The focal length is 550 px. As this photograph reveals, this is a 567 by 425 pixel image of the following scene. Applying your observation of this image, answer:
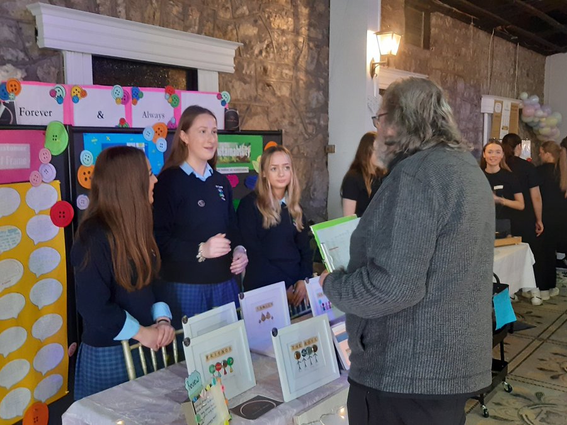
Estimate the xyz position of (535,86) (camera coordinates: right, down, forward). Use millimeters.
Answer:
(4651, -2328, 10163)

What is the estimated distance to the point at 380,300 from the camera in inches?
48.0

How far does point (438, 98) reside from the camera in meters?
1.33

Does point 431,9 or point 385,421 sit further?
point 431,9

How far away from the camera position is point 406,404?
1.29 m

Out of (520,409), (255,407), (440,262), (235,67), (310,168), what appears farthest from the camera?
(310,168)

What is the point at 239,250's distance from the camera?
2.53 metres

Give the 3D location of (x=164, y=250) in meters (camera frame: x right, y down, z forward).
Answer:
(-0.51, 0.17, 2.38)

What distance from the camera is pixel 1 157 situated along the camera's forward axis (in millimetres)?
2317

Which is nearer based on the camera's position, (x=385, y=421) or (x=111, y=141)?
(x=385, y=421)

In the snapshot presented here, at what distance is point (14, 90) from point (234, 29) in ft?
6.62

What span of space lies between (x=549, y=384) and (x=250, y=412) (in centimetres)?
265

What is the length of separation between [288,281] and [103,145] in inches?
44.9

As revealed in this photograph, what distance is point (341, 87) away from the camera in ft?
16.9

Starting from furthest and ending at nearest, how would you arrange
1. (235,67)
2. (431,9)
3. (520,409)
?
(431,9) > (235,67) > (520,409)

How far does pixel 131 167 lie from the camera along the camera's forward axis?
74.4 inches

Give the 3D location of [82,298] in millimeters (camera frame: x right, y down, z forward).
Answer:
(-673, 290, 1857)

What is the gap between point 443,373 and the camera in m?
1.26

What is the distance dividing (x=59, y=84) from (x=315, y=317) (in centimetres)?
187

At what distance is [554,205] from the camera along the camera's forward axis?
5.62 m

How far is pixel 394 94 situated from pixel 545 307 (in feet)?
15.0

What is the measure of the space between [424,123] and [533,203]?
4197 mm

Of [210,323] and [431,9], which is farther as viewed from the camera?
[431,9]
